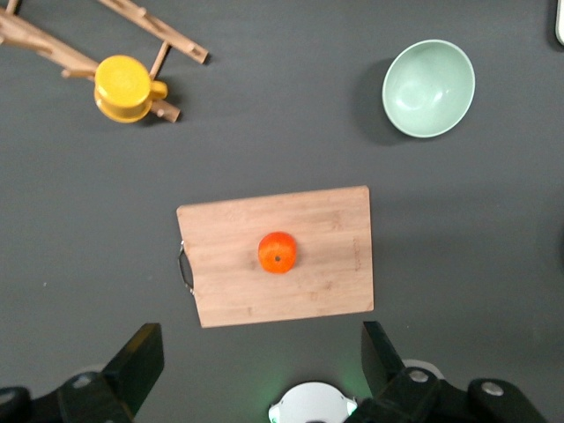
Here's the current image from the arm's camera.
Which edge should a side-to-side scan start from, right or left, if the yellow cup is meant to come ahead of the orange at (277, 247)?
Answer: left
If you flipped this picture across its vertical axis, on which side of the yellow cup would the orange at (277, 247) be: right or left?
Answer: left
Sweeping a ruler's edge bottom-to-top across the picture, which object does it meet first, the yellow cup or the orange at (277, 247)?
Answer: the orange
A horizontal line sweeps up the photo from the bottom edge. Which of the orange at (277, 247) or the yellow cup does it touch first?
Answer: the orange
